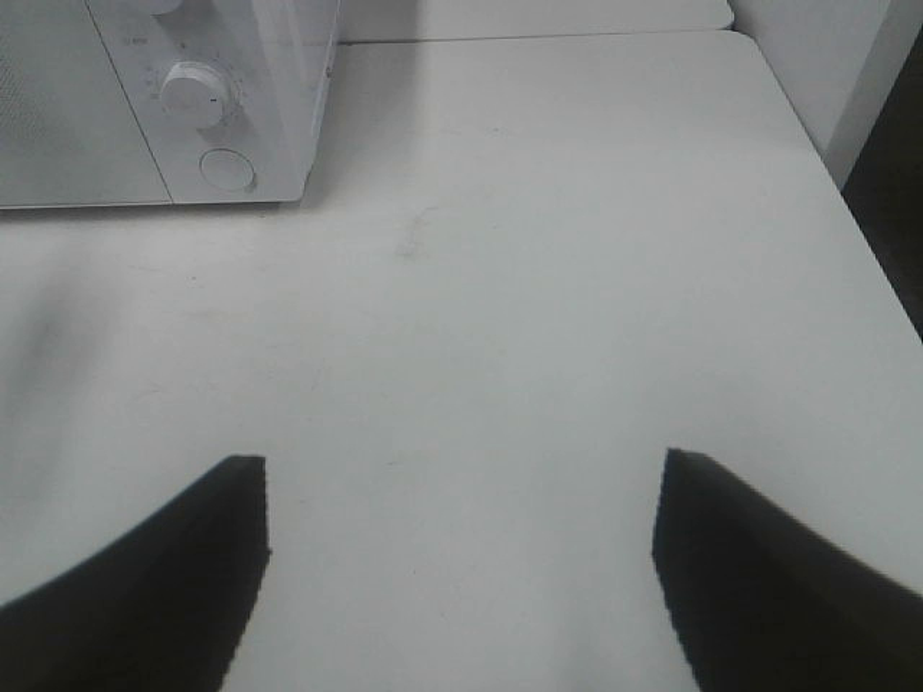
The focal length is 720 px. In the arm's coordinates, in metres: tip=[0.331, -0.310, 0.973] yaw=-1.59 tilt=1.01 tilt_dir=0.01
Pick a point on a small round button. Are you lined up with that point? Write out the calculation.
Small round button: pixel (225, 169)
Where the gripper would land if lowered vertically: below the picture
Error right in the picture ≈ -0.161 m
Error up in the picture ≈ 0.331 m
Picture right, in the arm's axes = (cos(yaw), sin(yaw)) = (cos(-1.59), sin(-1.59)) = (-0.019, -1.000)
Picture up, in the arm's axes = (-sin(yaw), cos(yaw)) = (1.000, -0.019)
Move = error right × picture right + error up × picture up = -0.161 × (-0.019, -1.000) + 0.331 × (1.000, -0.019) = (0.334, 0.155) m
New position = tip + move = (0.331, -0.310) + (0.334, 0.155) = (0.665, -0.155) m
Distance to move = √(0.334² + 0.155²) = 0.368 m
Lined up (within 0.02 m)? 0.368 ≥ 0.02, so no
